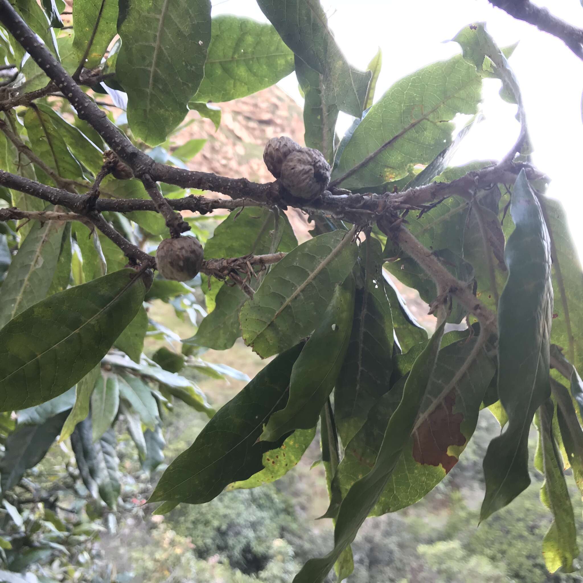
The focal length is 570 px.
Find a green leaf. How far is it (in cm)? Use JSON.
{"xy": [520, 348], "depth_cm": 18.3}
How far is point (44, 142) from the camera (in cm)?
30.7
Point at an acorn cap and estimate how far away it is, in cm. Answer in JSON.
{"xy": [305, 173], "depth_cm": 21.8}
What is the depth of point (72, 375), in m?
0.222
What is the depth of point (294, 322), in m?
0.233
